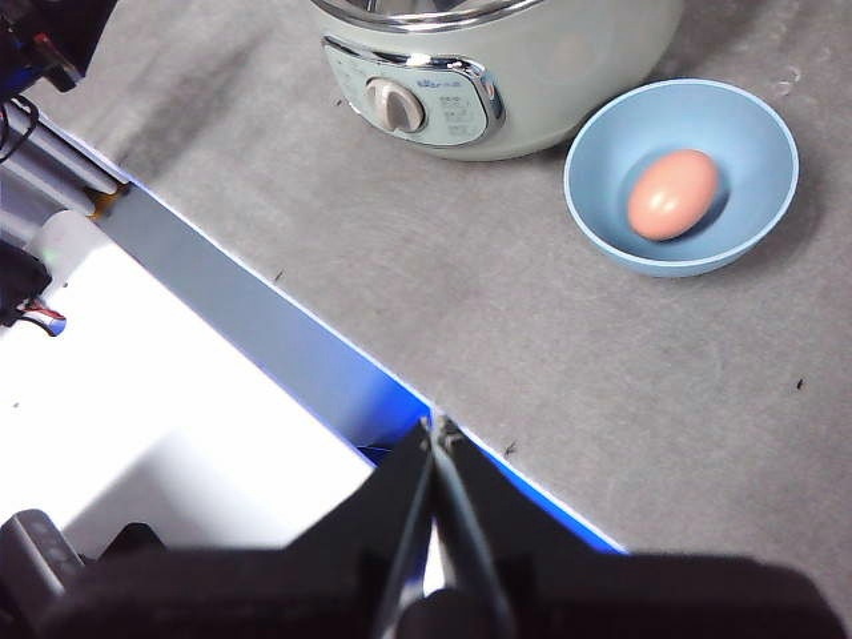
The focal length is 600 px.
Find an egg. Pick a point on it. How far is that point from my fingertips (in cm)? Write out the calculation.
Where the fingertips would meet: pixel (435, 433), depth ≈ 13.4 cm
Egg: pixel (672, 193), depth ≈ 34.3 cm
Ahead = object depth - fingertip depth = 34.3 - 13.4 = 20.9 cm
Right of the fingertips ≈ 13.5 cm
Down from the fingertips ≈ -9.6 cm
Distance = sqrt(ahead^2 + right^2 + down^2) = sqrt(20.9^2 + 13.5^2 + (-9.6)^2) = 26.7 cm
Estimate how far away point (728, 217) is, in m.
0.354
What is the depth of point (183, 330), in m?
0.461
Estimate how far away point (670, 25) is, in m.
0.367
